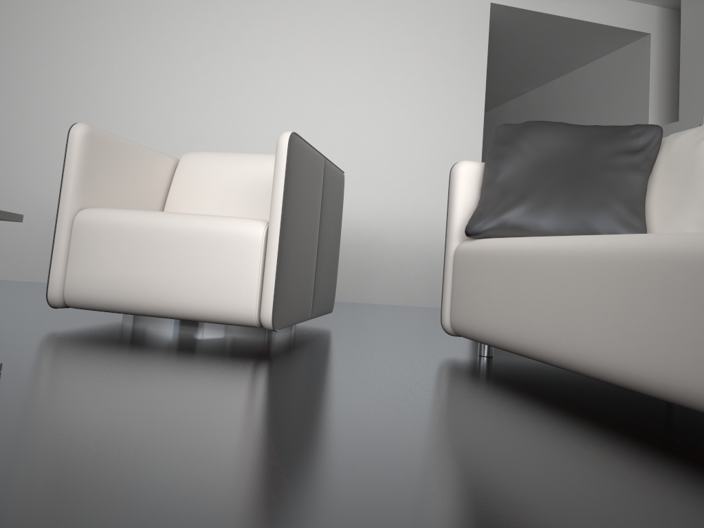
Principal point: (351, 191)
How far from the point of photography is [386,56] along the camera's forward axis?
427 centimetres

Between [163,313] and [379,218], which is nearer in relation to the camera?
[163,313]

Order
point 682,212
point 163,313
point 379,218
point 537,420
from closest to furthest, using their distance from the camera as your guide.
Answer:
1. point 537,420
2. point 682,212
3. point 163,313
4. point 379,218

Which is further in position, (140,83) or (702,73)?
(702,73)

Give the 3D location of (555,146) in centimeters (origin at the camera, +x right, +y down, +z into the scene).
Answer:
(68, -15, 203)

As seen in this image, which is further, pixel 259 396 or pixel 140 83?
pixel 140 83

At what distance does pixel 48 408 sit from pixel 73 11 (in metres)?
3.41

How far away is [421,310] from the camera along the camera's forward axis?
3.83 metres

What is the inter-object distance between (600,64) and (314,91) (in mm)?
2848

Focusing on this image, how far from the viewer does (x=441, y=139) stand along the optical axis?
4.31 meters

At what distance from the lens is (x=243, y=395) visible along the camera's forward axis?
1173mm

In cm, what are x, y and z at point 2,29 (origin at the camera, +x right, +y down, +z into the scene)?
(-212, -98, 367)

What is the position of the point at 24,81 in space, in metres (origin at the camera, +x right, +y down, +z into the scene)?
(-1.99, -0.67, 3.68)

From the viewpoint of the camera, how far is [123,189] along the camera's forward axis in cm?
221

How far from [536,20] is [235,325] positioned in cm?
385

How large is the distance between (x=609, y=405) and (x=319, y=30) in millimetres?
3316

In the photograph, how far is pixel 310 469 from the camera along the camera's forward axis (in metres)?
0.80

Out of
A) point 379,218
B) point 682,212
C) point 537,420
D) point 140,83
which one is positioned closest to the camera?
point 537,420

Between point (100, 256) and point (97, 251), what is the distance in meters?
0.02

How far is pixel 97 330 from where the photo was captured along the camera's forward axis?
6.14 feet

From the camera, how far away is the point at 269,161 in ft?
8.27

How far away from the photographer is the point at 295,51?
411 cm

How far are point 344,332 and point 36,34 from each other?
280cm
